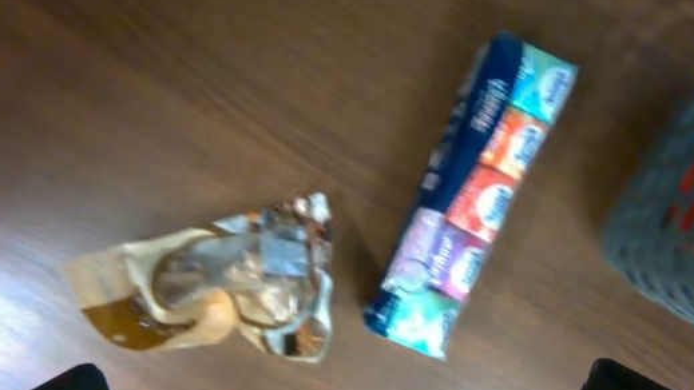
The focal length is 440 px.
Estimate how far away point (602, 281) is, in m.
0.419
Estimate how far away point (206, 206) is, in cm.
39.3
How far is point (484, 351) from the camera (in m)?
0.417
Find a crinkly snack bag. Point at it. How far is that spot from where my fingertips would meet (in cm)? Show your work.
Where the fingertips would meet: at (360, 388), depth ≈ 9.5 cm
Crinkly snack bag: at (516, 86), depth ≈ 34.6 cm
Ahead = object depth - fingertip depth = 34.6 - 9.5 = 25.1 cm
Right of the fingertips ≈ 12.2 cm
Down from the fingertips ≈ -15.3 cm
Total distance = √(ahead² + right² + down²) = √(25.1² + 12.2² + (-15.3)²) = 31.8 cm
